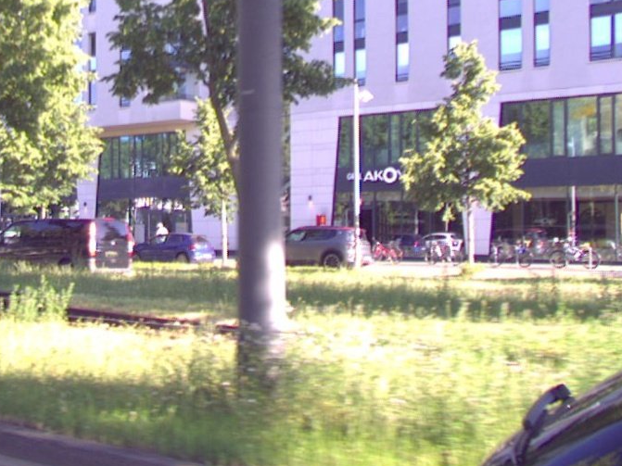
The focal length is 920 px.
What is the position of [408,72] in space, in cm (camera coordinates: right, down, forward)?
(439, -739, 4522)

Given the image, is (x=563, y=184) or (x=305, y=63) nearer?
(x=305, y=63)

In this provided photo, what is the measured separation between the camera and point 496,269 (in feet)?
7.18

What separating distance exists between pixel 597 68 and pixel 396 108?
8.88 m

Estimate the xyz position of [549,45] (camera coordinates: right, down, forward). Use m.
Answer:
(9.86, -7.79, 41.95)

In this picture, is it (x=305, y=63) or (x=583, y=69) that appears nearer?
(x=305, y=63)

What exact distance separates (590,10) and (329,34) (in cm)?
2494

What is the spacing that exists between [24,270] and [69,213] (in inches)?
1323

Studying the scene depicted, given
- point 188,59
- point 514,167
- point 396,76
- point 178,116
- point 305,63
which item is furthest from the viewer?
point 178,116

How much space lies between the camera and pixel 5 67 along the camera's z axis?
82.9 feet

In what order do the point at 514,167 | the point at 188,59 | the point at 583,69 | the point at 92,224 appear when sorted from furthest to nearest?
the point at 92,224, the point at 583,69, the point at 514,167, the point at 188,59

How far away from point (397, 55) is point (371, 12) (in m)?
2.46

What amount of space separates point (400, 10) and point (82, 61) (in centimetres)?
2464

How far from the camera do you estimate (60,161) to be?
39389 millimetres

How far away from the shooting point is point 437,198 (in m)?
29.5

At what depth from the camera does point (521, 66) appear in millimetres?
42337

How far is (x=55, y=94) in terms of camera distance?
23.4 meters

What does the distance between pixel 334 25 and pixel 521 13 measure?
25468 millimetres

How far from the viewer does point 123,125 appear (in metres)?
51.5

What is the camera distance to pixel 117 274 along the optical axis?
2268cm

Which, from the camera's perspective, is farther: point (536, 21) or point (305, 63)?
point (536, 21)

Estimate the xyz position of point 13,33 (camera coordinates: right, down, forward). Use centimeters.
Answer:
(-812, -533, 2428)

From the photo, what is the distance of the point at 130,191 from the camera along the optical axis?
5403 cm
